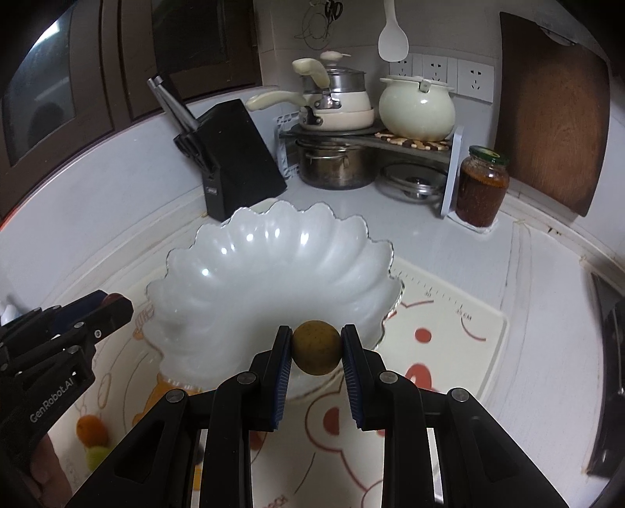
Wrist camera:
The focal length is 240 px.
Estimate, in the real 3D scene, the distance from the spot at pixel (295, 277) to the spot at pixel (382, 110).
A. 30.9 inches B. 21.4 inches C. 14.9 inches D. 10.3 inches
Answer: C
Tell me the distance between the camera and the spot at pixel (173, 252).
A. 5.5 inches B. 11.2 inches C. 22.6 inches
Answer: B
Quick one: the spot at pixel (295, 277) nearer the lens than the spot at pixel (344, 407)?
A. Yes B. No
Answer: B
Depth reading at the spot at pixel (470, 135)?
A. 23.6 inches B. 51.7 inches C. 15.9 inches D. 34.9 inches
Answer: C
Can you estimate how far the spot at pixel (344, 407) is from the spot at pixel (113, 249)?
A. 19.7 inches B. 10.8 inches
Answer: A
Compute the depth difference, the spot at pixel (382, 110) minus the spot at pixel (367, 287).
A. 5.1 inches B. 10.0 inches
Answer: A
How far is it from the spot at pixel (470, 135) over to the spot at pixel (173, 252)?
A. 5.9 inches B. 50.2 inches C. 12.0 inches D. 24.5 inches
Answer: D
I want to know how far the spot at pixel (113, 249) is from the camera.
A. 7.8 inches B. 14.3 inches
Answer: B
